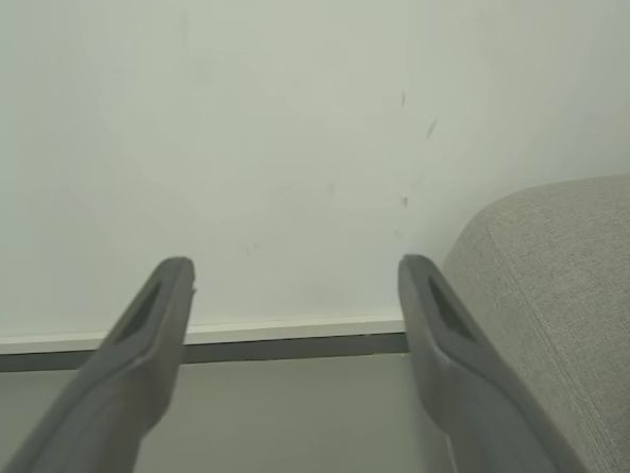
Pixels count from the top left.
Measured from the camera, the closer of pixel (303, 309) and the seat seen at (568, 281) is the seat seen at (568, 281).
